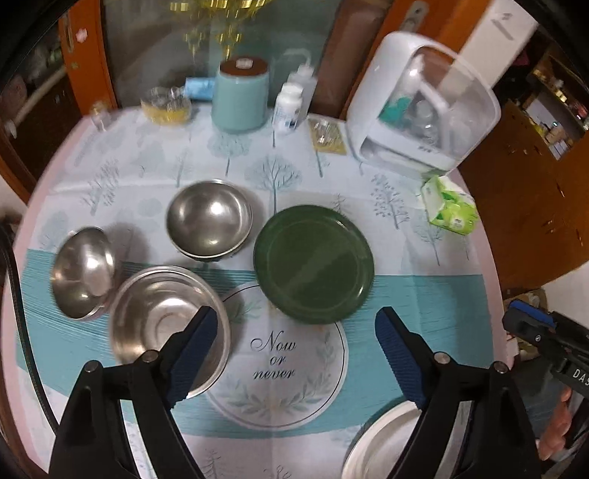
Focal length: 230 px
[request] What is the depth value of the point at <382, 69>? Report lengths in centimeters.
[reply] That's 29.7 cm.
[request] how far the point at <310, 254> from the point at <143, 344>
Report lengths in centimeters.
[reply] About 26.0 cm, straight-line.
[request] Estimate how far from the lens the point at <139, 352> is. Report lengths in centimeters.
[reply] Looks like 20.9 cm.
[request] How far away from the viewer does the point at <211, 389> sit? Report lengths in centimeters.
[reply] 22.7 cm from the camera.
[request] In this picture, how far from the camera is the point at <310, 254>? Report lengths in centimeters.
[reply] Approximately 32.9 cm.
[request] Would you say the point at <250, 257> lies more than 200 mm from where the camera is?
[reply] Yes.
